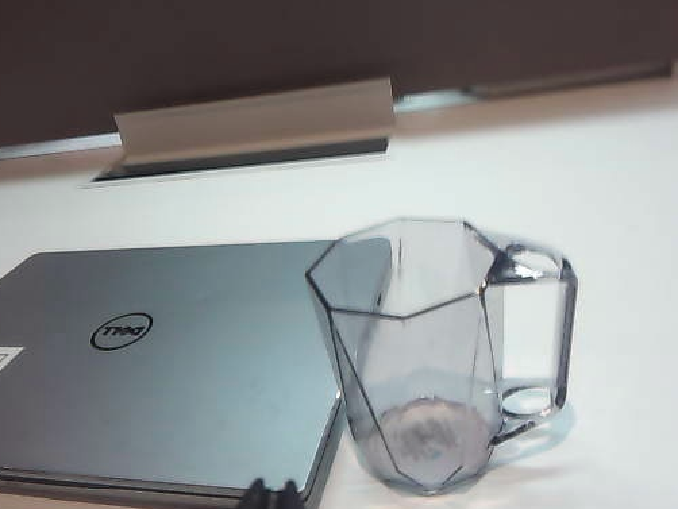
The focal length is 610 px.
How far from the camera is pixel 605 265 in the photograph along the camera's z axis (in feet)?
1.337

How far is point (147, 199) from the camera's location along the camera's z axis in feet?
2.231

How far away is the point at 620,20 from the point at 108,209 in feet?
1.946

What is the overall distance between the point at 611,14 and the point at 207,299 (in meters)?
0.545

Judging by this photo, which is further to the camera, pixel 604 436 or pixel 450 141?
pixel 450 141

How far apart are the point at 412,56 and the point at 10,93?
0.567 m

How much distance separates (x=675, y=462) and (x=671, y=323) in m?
0.102

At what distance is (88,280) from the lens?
0.479 metres

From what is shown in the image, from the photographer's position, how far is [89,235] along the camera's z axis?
615 mm

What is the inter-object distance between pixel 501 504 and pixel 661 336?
0.144m

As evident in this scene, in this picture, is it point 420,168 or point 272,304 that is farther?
point 420,168

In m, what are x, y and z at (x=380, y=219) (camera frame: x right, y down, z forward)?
(0.035, -0.030, 0.529)

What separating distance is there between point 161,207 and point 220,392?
36.0 cm

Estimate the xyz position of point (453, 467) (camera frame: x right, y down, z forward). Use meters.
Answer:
(0.050, 0.093, 0.268)

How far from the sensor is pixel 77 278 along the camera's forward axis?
19.05 inches

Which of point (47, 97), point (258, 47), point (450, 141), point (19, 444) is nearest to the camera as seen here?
point (19, 444)

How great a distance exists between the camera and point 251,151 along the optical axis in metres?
0.759

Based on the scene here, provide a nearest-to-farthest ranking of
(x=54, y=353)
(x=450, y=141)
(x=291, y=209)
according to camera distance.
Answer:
1. (x=54, y=353)
2. (x=291, y=209)
3. (x=450, y=141)

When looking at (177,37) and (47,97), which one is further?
(47,97)

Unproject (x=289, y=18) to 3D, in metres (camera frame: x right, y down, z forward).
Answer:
(-0.058, -0.279, 0.733)

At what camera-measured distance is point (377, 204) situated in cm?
55.6

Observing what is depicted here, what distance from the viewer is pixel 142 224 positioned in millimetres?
615

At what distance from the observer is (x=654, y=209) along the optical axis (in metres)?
0.461
